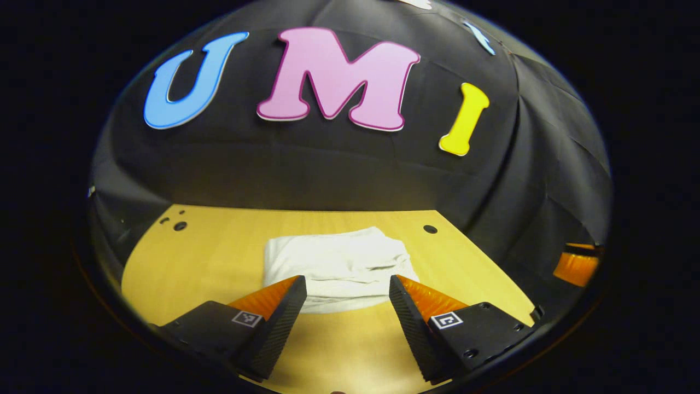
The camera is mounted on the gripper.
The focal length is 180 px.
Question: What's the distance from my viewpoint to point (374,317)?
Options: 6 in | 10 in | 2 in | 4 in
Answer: 10 in

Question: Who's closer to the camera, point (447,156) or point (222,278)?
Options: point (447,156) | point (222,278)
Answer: point (222,278)

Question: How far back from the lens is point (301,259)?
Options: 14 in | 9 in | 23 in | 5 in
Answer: 14 in

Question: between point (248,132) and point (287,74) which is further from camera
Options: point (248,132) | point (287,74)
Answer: point (248,132)

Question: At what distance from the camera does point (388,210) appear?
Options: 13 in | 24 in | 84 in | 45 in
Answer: 24 in

